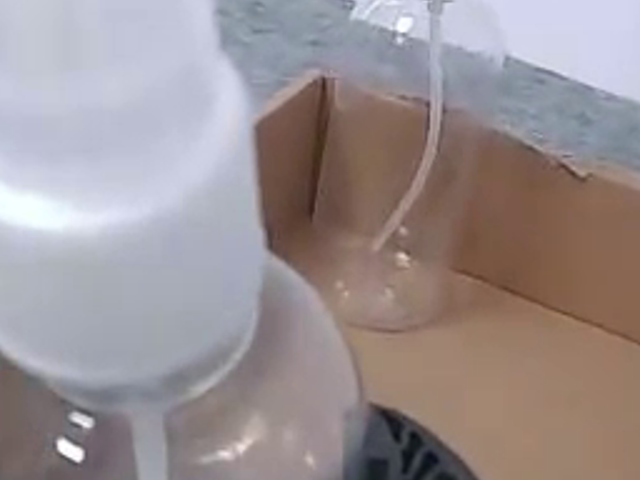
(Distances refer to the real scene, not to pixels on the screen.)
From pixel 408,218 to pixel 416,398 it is 0.06 meters.
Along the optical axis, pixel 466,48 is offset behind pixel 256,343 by 0.21 meters.
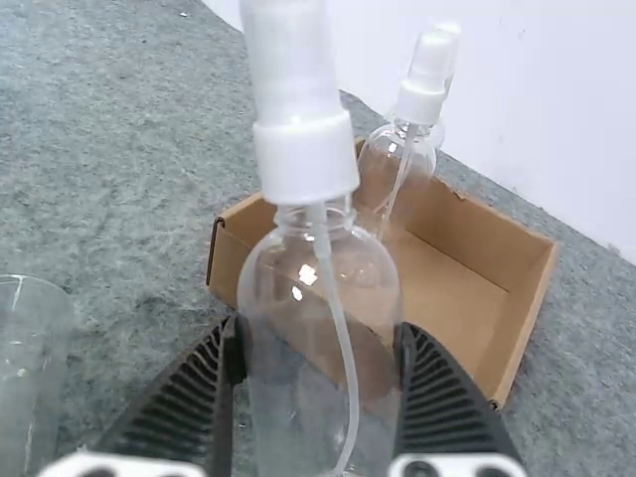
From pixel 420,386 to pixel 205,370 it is 0.05 meters.
